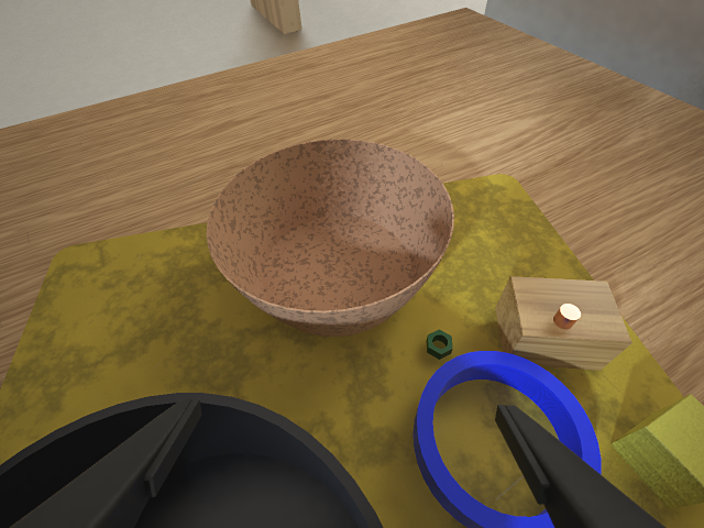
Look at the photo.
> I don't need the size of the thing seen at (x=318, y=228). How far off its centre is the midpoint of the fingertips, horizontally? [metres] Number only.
0.157
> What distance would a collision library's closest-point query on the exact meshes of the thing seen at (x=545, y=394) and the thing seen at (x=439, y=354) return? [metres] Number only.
0.011
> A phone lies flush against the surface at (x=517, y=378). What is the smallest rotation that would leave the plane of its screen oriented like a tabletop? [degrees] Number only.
90
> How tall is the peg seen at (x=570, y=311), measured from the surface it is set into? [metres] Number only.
0.011
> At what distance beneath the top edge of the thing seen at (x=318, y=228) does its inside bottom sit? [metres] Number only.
0.065
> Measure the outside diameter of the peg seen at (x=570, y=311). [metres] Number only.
0.011
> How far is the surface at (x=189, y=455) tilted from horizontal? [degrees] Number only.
87
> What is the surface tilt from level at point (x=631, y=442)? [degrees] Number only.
90
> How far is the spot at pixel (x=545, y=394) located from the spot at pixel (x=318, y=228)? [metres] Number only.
0.211
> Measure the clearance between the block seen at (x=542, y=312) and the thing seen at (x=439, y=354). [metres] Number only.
0.035
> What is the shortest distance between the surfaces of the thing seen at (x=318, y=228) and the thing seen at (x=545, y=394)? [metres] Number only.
0.043
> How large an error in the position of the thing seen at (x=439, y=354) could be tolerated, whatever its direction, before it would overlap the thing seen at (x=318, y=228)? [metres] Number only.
0.025
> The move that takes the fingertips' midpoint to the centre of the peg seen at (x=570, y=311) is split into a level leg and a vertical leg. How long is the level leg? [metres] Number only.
0.147
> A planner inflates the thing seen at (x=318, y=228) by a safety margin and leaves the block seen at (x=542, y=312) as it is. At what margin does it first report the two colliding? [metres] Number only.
0.047
